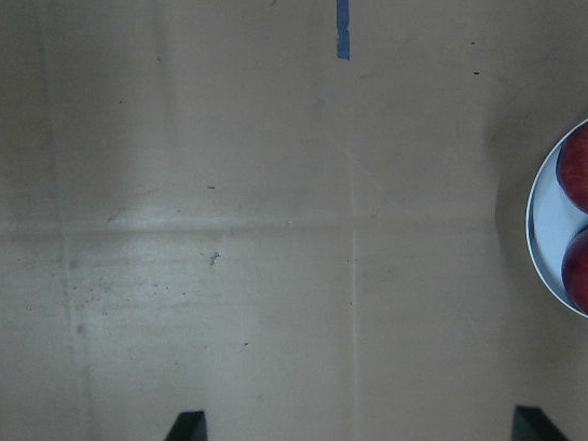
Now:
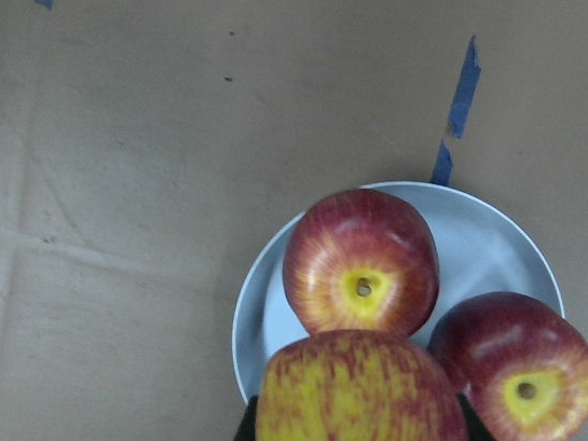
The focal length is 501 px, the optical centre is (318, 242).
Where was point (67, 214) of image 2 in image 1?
[383, 194]
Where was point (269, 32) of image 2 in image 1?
[498, 35]
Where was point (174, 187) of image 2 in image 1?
[453, 155]
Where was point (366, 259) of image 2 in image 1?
out of view
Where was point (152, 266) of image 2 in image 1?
[448, 214]
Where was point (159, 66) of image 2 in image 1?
[429, 77]
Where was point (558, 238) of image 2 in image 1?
out of view
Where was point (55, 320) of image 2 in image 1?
[387, 271]
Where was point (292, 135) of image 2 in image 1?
[527, 98]
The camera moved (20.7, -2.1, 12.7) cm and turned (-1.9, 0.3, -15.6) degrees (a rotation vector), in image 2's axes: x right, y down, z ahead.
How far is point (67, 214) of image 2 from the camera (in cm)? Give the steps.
Same point in image 1: (383, 194)
Lens distortion: small
Corrected for the turn = (383, 194) rotated by (1.9, -0.3, 15.6) degrees = (393, 196)
Parallax in x = 393 − 67 = 326 px
Pixels from centre = 393 − 318 = 75 px
Depth = (focal length × move right − pixels from centre × move ahead) ÷ parallax = (501 × 20.7 − 75 × 12.7) ÷ 326 = (10370.7 − 952.5) ÷ 326 = 9418.2 ÷ 326 = 28.9 cm
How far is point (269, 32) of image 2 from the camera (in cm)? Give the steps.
Same point in image 1: (498, 35)
Lens distortion: small
Corrected for the turn = (498, 35) rotated by (1.9, -0.3, 15.6) degrees = (549, 73)
Parallax in x = 549 − 269 = 280 px
Pixels from centre = 549 − 318 = 231 px
Depth = (focal length × move right − pixels from centre × move ahead) ÷ parallax = (501 × 20.7 − 231 × 12.7) ÷ 280 = (10370.7 − 2933.7) ÷ 280 = 7437 ÷ 280 = 26.6 cm
